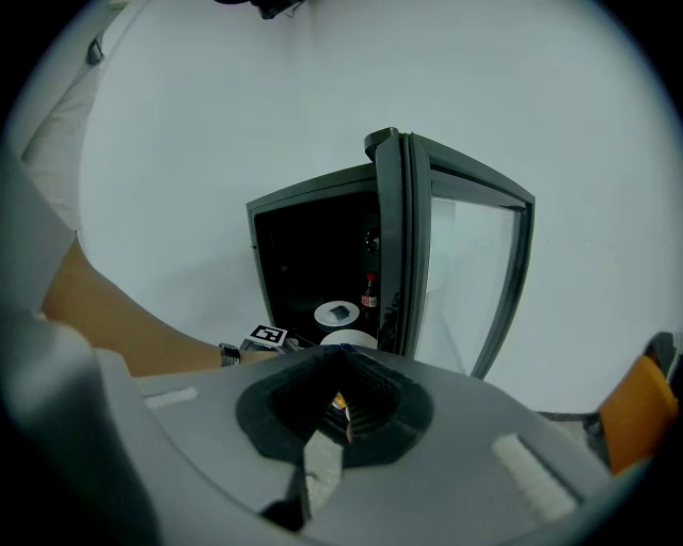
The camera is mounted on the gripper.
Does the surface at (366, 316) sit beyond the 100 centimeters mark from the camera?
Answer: No.
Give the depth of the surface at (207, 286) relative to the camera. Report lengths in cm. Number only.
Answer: 50.3
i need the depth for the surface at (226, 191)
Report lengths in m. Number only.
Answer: 0.502
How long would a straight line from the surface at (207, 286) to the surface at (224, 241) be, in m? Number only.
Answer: 0.183
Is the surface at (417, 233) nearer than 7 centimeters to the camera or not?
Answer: No.
